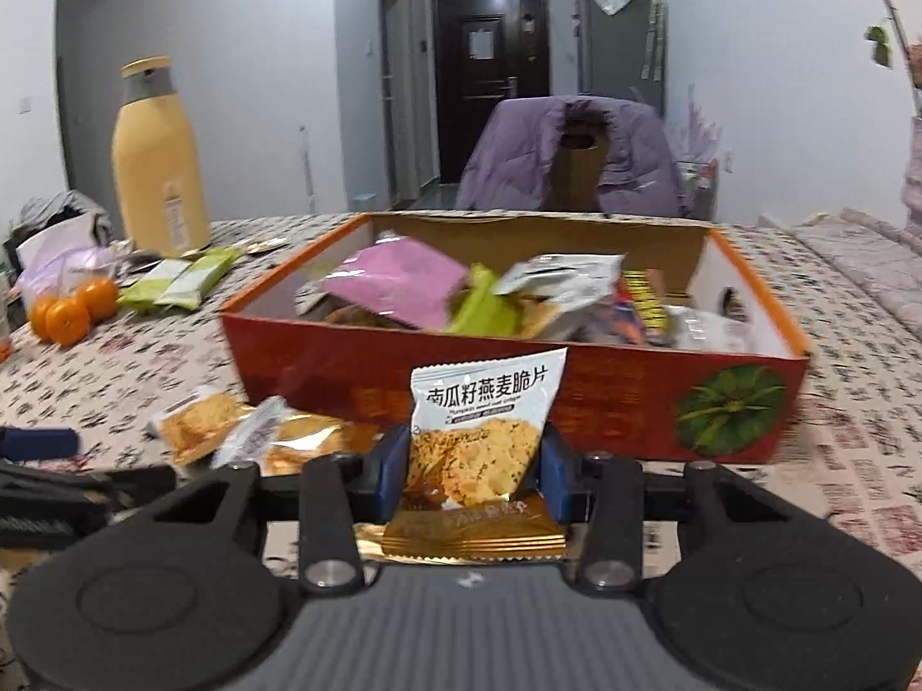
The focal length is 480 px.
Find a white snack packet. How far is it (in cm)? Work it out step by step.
Pixel: (479, 416)
Endpoints: (411, 424), (542, 430)
Size in the image = sqrt((542 - 411)**2 + (430 - 424)**2) = 131 px
True size ~ 4.1 cm
Depth = focal length * true size / size in the image = 480 * 4.1 / 131 = 15.0 cm
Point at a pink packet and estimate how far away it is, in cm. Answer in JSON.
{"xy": [398, 278], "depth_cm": 27.2}
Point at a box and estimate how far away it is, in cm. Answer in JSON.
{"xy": [638, 402], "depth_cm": 21.6}
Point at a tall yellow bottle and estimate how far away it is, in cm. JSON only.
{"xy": [157, 178], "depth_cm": 54.0}
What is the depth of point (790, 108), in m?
1.089
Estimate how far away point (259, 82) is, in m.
2.480
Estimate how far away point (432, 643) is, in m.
0.044
